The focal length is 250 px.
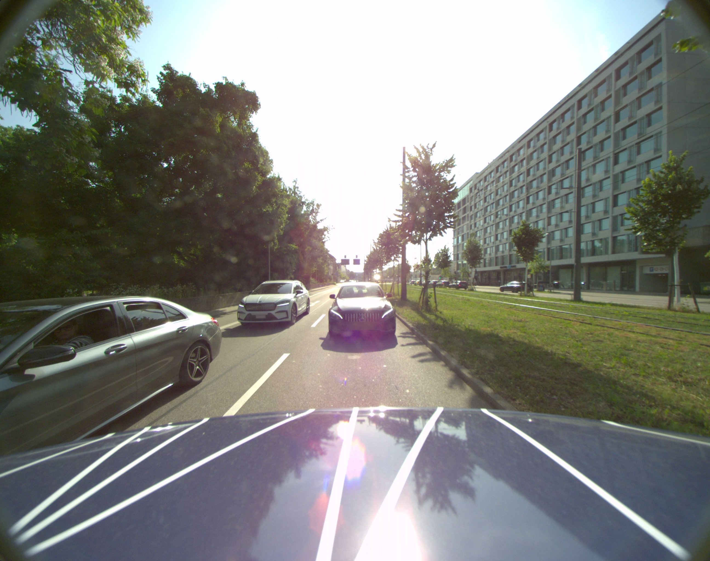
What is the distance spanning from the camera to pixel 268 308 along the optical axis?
26.2 feet

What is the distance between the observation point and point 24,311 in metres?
6.50

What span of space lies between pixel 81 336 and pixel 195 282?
12.7m

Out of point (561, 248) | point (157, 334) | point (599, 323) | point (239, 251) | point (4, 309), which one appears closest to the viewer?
point (157, 334)

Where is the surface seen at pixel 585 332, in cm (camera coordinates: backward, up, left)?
(-699, -138, -643)

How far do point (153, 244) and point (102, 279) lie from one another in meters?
2.28

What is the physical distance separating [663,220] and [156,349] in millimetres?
19313

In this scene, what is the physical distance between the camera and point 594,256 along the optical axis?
36.5 m

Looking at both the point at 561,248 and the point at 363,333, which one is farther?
the point at 561,248

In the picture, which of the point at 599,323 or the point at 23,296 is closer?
the point at 23,296

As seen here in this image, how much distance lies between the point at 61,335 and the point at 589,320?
43.3ft

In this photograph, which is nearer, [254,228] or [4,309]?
[4,309]

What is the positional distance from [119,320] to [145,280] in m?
9.66

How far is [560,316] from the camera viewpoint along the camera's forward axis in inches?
399

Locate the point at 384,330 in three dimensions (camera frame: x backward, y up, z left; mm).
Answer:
(-6363, -1207, -715)

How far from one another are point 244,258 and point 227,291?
5270 mm

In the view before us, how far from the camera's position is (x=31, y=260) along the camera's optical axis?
7.20 meters

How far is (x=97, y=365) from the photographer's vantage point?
8.08ft

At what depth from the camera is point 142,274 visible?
34.4ft

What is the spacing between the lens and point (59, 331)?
94.6 inches

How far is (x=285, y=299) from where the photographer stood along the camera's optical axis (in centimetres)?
871

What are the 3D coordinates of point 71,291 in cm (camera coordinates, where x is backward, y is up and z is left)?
(-767, -24, 877)

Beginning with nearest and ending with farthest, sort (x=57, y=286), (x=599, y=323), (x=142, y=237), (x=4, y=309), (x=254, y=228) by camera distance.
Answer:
1. (x=4, y=309)
2. (x=57, y=286)
3. (x=599, y=323)
4. (x=142, y=237)
5. (x=254, y=228)
